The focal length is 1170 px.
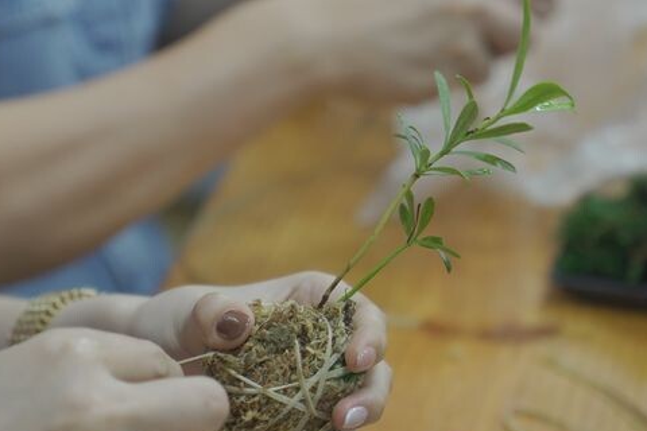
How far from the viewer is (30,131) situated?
0.85 m

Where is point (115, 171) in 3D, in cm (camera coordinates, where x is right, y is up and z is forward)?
(-16, 3, 88)

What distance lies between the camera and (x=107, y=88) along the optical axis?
2.94 feet

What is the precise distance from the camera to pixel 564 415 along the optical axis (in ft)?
2.51

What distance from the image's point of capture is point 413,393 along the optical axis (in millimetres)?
782

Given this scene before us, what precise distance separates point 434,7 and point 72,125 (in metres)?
0.31

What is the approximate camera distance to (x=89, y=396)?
0.46 m

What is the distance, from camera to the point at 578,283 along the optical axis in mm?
880

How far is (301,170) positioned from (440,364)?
0.32 m

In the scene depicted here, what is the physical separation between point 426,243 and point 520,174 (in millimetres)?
564

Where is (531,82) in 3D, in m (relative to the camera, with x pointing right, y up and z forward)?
(0.20, 0.12, 1.12)

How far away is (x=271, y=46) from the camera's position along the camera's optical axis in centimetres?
91

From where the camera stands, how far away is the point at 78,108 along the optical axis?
87 cm

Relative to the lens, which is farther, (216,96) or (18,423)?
(216,96)

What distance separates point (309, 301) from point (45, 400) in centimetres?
15

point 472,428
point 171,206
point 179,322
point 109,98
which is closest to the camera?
point 179,322

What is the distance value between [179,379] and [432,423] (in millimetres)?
317

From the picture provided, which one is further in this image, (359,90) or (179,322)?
(359,90)

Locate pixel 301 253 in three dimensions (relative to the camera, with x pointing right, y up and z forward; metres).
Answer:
(-0.02, -0.03, 0.95)

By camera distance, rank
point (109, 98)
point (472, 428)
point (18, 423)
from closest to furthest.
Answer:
point (18, 423) < point (472, 428) < point (109, 98)

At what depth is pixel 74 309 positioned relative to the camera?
61 cm

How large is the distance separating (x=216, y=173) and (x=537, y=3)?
539mm

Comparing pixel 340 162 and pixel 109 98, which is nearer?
pixel 109 98
